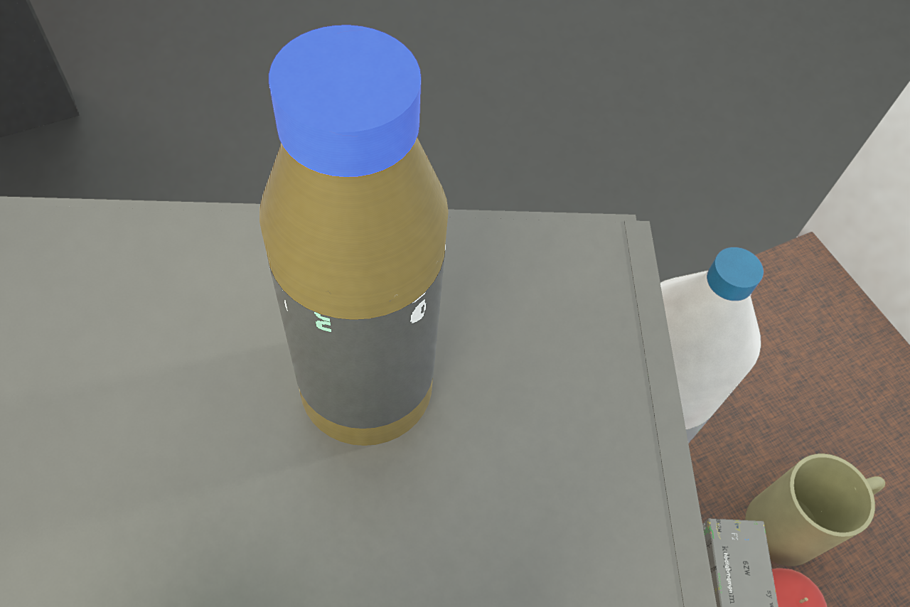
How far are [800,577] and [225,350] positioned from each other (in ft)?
1.84

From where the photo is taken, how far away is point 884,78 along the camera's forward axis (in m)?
1.96

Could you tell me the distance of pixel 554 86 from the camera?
1.87m

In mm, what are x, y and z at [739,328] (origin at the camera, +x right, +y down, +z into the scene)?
(184, 16, 519)

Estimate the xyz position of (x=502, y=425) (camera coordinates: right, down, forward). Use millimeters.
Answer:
(16, 42, 275)

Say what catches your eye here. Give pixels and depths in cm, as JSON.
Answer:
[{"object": "bottle", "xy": [355, 232], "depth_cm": 17.5}]

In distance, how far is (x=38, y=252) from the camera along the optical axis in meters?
0.30

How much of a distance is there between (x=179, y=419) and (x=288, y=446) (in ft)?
0.12

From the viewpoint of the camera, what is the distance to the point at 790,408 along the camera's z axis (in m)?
0.80

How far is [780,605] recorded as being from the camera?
2.102ft

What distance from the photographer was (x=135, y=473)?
0.26 m

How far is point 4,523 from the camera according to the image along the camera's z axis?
0.25m

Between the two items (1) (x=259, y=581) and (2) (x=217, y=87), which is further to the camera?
(2) (x=217, y=87)

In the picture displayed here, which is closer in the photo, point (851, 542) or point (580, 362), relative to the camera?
point (580, 362)

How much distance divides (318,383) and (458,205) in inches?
57.24

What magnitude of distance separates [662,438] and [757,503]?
0.50 metres

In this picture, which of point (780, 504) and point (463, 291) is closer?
point (463, 291)

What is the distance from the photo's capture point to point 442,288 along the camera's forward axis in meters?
0.30
